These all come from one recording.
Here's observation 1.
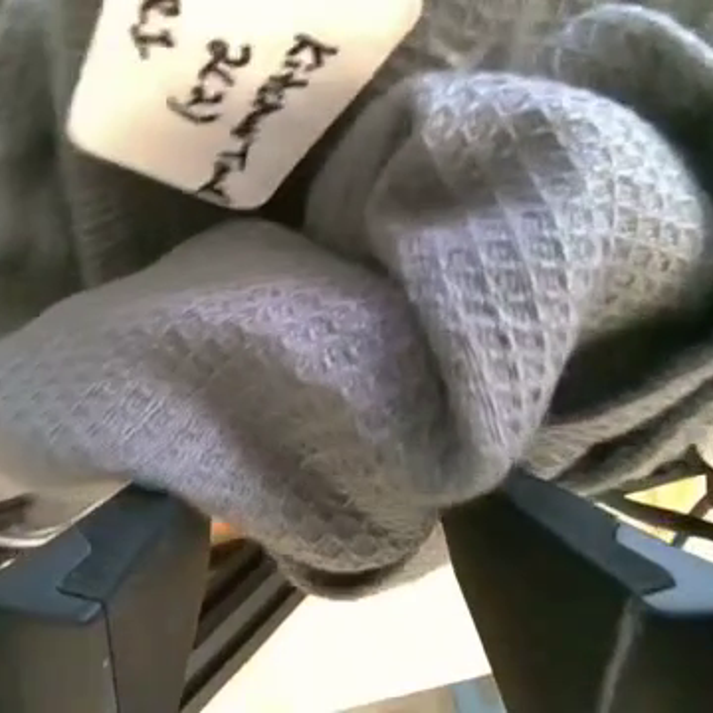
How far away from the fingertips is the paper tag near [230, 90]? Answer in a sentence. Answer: The paper tag near [230, 90] lies roughly 2.4 inches from the fingertips.
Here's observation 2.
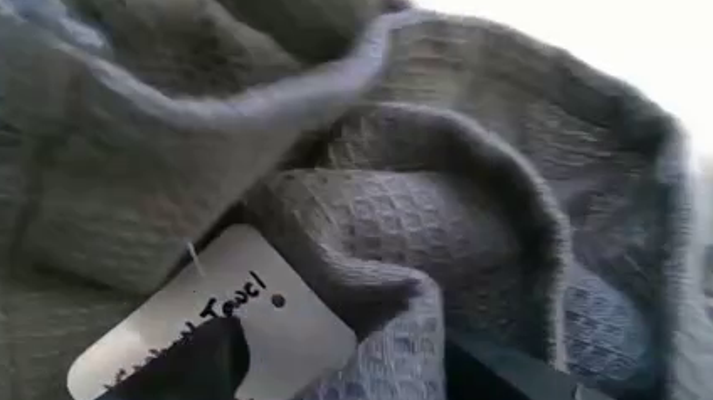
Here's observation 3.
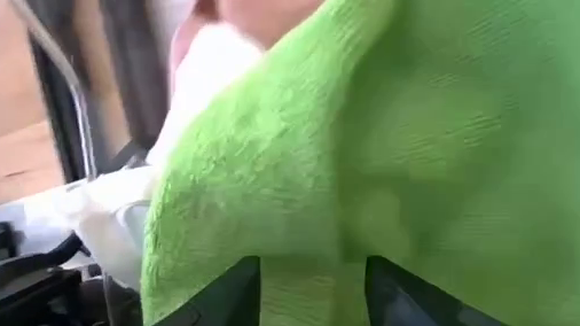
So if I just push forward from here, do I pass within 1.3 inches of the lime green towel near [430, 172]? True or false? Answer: false
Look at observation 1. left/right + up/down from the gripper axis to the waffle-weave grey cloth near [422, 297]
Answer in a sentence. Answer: The end effector points straight at the waffle-weave grey cloth near [422, 297] after shifting 0.3 inches to the right and 1.4 inches up.
